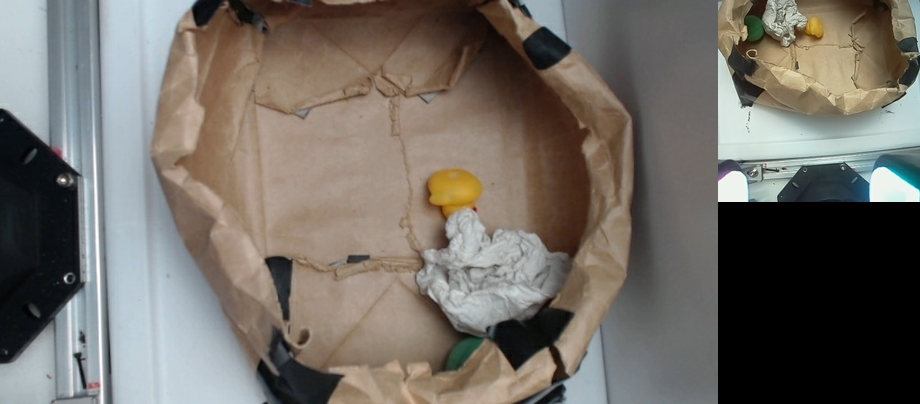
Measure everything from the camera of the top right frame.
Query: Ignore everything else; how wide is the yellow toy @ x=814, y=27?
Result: About 3.0 centimetres.
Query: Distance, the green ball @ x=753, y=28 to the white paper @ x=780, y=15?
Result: About 5.1 centimetres.
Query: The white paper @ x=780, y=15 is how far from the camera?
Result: About 27.0 centimetres.
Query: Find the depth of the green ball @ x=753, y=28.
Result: About 28.0 centimetres.
